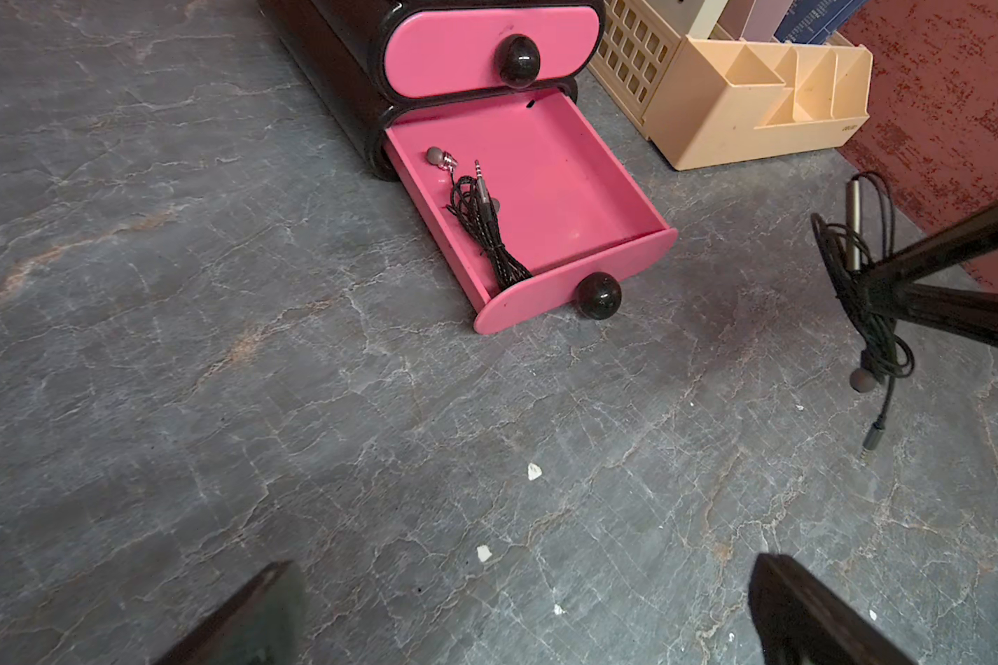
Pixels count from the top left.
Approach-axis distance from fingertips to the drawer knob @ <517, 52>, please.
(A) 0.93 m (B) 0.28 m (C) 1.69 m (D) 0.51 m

(B)

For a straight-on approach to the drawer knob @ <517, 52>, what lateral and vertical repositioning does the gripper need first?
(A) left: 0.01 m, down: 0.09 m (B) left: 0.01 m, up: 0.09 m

(B)

